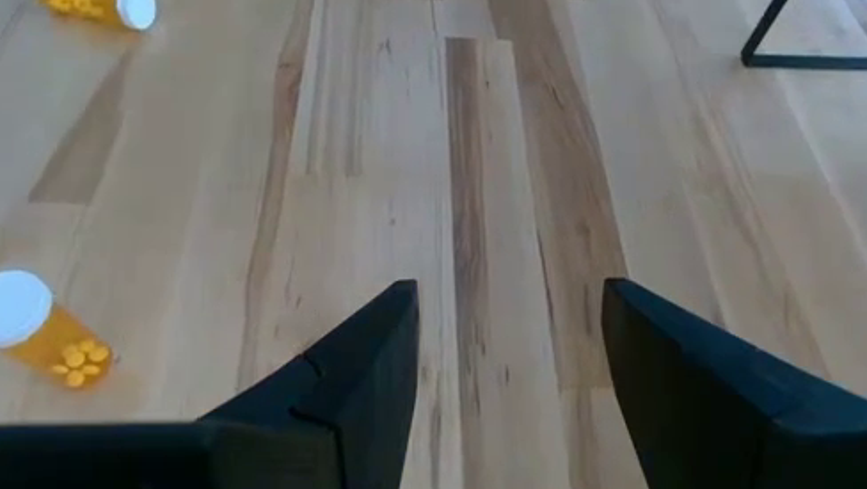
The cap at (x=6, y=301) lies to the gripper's left.
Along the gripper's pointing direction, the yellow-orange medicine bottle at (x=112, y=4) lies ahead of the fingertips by 0.269 m.
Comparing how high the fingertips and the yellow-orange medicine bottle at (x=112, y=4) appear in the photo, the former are lower.
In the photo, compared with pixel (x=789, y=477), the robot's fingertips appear higher.
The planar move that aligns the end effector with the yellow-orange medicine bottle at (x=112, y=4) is 0.225 m left and 0.047 m up.
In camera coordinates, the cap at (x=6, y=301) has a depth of 0.193 m.
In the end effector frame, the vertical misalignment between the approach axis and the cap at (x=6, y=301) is 0.043 m down.
